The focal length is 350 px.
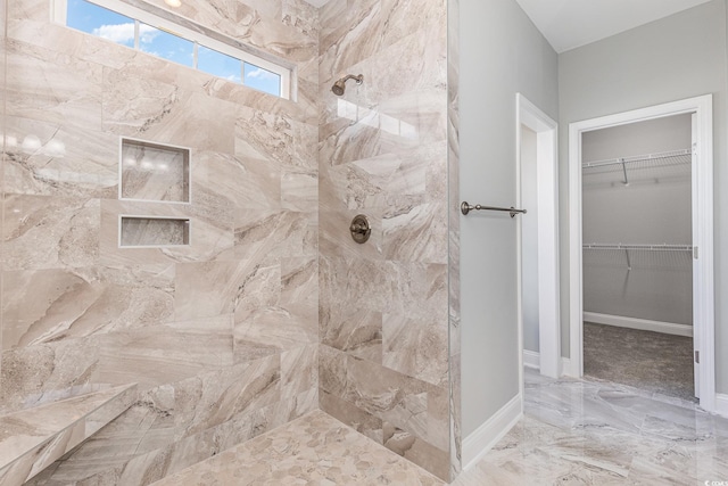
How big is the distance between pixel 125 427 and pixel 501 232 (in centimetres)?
219

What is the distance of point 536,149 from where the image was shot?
300cm

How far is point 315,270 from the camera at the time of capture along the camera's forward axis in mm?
2369

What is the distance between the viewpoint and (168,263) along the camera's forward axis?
5.58ft

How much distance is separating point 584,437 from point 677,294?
3.24 m

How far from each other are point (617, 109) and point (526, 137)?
2.16ft

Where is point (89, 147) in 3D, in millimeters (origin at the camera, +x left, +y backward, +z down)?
(1171, -1485, -407)

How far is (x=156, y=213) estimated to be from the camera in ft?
5.47

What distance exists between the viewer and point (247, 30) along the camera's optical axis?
2.01 metres

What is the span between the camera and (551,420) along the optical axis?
223 cm

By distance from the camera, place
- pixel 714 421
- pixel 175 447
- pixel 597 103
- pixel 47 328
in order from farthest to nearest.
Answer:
1. pixel 597 103
2. pixel 714 421
3. pixel 175 447
4. pixel 47 328

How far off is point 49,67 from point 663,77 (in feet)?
11.9

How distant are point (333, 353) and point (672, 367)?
3173 millimetres

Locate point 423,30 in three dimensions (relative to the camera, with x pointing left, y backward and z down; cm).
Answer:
(-31, -179, -109)

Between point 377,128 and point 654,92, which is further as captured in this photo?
point 654,92

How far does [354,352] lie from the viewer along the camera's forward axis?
214 cm

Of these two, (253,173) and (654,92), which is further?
(654,92)

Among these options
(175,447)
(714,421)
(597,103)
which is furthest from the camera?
(597,103)

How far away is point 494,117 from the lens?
2.08 meters

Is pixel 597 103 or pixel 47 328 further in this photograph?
pixel 597 103

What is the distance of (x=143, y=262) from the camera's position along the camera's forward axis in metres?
1.63

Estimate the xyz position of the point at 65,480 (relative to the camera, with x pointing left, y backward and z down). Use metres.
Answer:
(1.22, -1.42, 0.97)

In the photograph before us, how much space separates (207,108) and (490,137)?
1.58m
